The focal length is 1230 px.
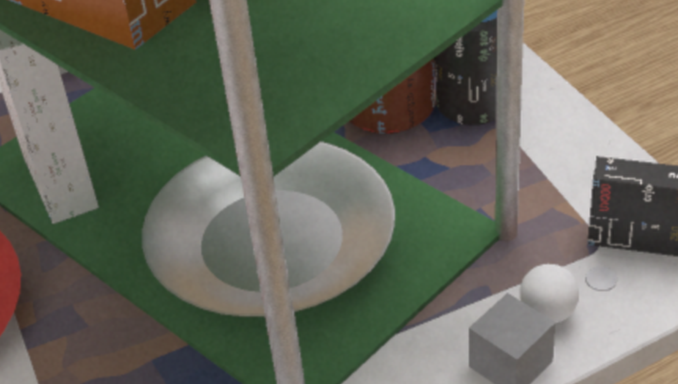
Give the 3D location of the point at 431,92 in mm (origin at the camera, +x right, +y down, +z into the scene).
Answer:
(80, -86, 1051)

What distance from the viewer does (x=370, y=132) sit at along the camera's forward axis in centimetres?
105.9

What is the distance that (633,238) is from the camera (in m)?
0.924

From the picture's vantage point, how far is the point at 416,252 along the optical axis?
94.2cm

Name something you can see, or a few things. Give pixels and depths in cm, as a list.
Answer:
- box [41, 125]: 93.3 cm
- coin [601, 279]: 91.3 cm
- plate [315, 221]: 97.0 cm
- cube [512, 345]: 82.3 cm

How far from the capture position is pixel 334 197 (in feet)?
3.227

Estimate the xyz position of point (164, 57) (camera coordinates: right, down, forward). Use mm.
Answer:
(-109, -85, 778)

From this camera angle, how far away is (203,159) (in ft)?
3.290

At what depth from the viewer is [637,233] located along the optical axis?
0.919 meters

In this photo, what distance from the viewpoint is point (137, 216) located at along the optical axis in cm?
99.6

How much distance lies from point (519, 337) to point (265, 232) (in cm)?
21.9

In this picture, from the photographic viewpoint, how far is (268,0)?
2.676 ft
